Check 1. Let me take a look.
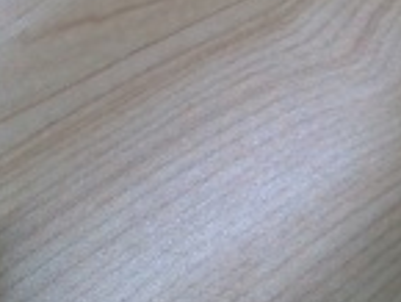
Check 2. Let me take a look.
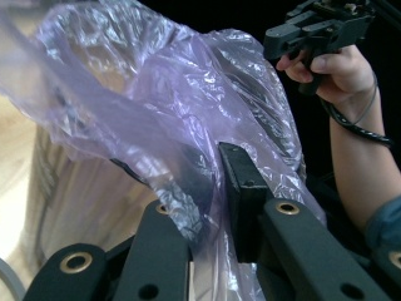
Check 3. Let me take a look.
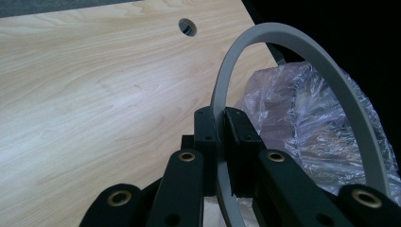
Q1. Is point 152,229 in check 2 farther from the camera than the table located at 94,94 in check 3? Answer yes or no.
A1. no

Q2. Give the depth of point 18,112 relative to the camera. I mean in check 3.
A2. 29.1 cm

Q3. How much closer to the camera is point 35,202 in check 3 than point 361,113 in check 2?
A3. 13.4 cm

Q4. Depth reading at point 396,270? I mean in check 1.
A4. 10.5 cm

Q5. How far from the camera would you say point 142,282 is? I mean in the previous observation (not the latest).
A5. 5.2 cm

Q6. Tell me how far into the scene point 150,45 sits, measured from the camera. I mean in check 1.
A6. 12.6 cm

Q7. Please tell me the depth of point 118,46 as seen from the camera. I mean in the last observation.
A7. 39.4 cm

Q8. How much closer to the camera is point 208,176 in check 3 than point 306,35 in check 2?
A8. 19.9 cm

